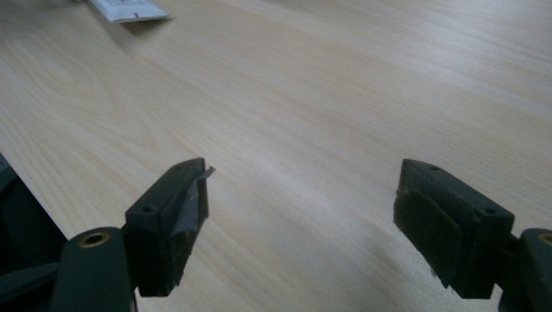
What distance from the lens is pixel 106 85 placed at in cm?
20.4

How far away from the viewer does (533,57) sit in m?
0.164

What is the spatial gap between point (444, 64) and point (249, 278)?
0.544 ft

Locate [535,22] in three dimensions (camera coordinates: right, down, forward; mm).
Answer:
(165, -84, 179)

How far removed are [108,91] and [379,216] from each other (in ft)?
0.638

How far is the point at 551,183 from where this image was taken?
0.416 ft

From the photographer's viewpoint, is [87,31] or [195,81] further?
[87,31]

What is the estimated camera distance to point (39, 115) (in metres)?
0.196

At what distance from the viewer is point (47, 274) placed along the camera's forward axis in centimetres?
5.7

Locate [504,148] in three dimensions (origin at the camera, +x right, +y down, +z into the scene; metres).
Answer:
(0.113, -0.003, 0.139)

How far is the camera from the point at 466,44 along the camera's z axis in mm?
177

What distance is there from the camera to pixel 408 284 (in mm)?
115

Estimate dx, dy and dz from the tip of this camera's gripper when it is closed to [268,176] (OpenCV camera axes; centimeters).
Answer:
(-1.2, 0.4, 3.6)

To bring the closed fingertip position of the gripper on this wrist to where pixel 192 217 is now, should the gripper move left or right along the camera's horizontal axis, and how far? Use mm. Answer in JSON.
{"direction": "left", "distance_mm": 33}

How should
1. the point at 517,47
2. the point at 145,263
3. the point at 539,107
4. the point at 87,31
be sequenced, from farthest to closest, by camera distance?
the point at 87,31 → the point at 517,47 → the point at 539,107 → the point at 145,263

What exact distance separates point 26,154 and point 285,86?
0.171 m

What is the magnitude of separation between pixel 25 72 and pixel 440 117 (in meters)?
0.302

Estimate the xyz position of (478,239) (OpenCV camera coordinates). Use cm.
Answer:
(4.6, 1.9, 6.3)

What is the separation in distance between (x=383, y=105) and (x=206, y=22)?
6.11 inches

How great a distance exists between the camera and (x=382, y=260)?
120 millimetres

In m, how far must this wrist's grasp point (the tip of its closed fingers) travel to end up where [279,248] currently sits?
0.040

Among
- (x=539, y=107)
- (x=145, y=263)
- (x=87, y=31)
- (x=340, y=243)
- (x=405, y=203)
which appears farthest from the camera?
(x=87, y=31)

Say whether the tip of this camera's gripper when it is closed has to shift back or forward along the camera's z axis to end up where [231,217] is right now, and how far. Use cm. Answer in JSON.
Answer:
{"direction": "forward", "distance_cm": 2.7}

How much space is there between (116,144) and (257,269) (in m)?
0.117

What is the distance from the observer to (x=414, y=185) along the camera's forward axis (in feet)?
0.287

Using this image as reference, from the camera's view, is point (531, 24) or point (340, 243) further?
point (531, 24)

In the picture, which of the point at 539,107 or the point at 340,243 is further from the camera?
the point at 539,107
